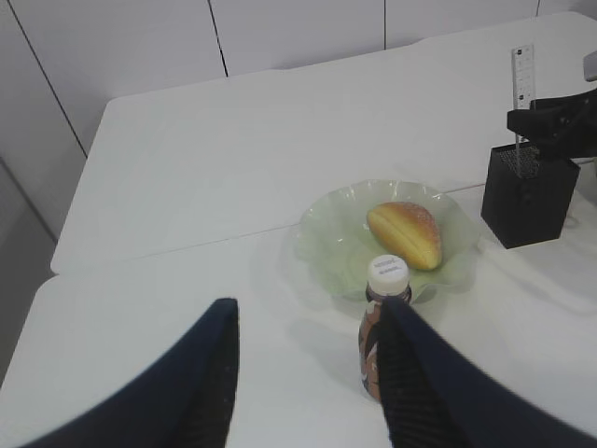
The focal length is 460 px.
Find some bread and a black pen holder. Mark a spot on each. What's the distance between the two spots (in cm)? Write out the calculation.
Bread: at (403, 226), depth ≈ 55.1 cm
Black pen holder: at (527, 196), depth ≈ 52.5 cm
Offset across the image ≈ 13.9 cm
Depth offset = 55.1 - 52.5 = 2.6 cm
Distance = √(offset across the image² + depth offset²) = √(13.9² + 2.6²) = 14.1 cm
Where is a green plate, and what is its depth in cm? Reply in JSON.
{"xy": [337, 243], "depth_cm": 60.9}
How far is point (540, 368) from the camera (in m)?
0.450
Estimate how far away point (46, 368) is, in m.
0.532
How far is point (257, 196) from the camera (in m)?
0.735
